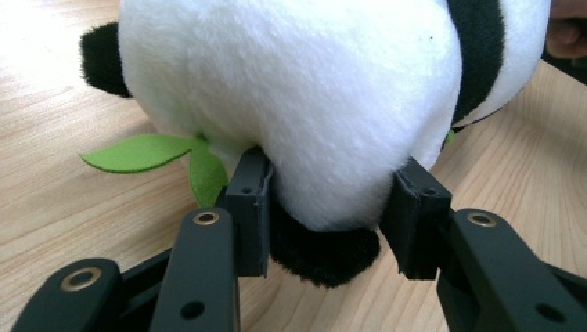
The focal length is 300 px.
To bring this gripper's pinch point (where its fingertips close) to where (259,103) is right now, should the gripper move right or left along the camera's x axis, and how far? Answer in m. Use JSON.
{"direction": "left", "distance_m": 0.019}

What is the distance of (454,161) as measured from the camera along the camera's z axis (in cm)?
21.9

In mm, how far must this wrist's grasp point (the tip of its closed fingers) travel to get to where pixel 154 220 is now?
76

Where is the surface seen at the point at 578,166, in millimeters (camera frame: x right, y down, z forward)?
(251, 0, 264)

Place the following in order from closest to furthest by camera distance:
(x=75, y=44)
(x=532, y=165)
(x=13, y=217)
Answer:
1. (x=13, y=217)
2. (x=75, y=44)
3. (x=532, y=165)

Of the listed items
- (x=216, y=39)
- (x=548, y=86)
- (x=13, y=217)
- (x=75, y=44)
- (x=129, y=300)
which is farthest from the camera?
(x=548, y=86)

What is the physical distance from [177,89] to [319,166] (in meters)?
0.052

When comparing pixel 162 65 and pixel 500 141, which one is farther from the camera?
pixel 500 141

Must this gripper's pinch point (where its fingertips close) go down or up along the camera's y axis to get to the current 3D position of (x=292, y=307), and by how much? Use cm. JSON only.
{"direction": "down", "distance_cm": 5.2}

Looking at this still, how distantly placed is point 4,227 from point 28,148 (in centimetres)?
3.9

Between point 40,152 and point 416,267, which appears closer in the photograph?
point 416,267

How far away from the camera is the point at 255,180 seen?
0.079 meters

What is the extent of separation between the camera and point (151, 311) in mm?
62

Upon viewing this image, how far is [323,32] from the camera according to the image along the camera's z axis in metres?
0.074

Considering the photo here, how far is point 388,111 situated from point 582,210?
0.811 ft

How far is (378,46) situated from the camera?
0.075 m

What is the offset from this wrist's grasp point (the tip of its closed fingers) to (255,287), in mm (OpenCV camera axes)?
(-26, 44, 13)

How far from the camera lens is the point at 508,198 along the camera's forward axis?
21.0cm

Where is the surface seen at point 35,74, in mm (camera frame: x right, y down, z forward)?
(-141, -50, 163)

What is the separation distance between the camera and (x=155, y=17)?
88 millimetres

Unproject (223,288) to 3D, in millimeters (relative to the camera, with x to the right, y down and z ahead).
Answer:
(-12, 21, 51)

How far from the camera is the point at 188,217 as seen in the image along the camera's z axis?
7.1 cm

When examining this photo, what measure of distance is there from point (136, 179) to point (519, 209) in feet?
0.791

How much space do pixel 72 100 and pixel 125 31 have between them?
3.66 inches

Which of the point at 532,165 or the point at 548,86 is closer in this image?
the point at 532,165

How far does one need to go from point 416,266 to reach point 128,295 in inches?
2.68

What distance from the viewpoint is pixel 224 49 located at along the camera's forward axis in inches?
3.20
